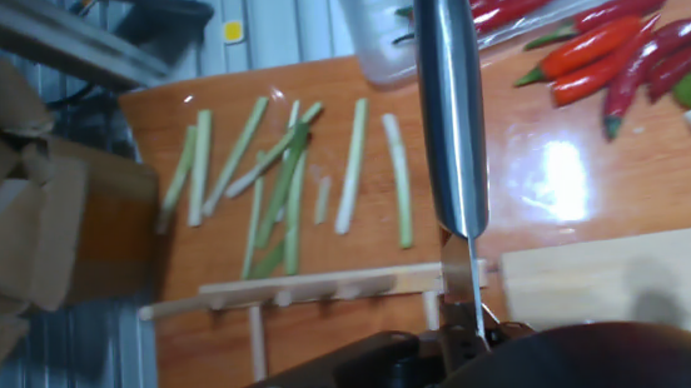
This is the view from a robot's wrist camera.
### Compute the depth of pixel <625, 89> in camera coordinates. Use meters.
0.36 m

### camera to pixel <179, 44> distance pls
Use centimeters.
48 cm

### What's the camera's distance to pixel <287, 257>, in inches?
17 in

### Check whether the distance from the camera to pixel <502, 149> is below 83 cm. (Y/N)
Y

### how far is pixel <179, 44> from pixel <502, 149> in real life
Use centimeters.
28 cm

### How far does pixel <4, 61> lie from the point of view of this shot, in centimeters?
34 cm

